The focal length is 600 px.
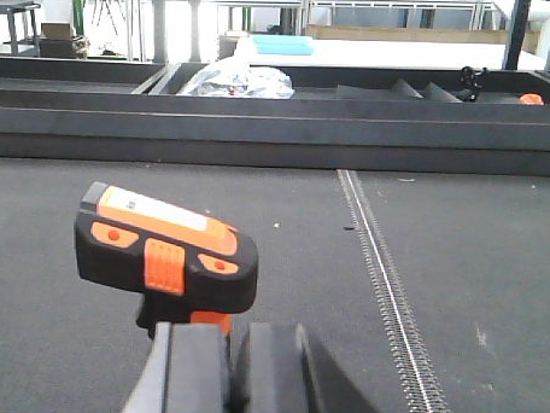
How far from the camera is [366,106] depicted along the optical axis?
3.746 ft

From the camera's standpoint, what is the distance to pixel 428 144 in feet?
3.00

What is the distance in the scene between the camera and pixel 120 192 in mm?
331

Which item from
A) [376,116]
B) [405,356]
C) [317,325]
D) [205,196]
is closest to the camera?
[405,356]

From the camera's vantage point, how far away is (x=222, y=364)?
0.332ft

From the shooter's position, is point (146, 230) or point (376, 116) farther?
point (376, 116)

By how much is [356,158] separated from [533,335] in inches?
17.08

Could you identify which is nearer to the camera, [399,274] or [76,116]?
[399,274]

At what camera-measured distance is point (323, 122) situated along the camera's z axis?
0.91 meters

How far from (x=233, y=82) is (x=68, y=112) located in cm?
75.5

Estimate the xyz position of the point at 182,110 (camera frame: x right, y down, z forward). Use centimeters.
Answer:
(-17.3, -18.0, 111.3)

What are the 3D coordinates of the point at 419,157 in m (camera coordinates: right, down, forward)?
(0.216, -0.073, 0.922)

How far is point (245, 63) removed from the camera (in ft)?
5.91

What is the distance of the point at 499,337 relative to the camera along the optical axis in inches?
21.34

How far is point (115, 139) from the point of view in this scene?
917 millimetres

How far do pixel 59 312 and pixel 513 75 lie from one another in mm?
1672

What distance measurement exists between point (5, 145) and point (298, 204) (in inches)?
18.92

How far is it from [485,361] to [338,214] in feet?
0.99

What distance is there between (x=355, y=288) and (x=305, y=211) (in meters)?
0.19

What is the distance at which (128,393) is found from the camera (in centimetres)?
44.7

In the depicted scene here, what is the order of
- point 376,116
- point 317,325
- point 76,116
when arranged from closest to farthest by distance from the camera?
point 317,325
point 76,116
point 376,116

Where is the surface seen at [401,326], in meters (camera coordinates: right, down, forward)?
(0.112, 0.108, 0.548)

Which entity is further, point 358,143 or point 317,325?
point 358,143
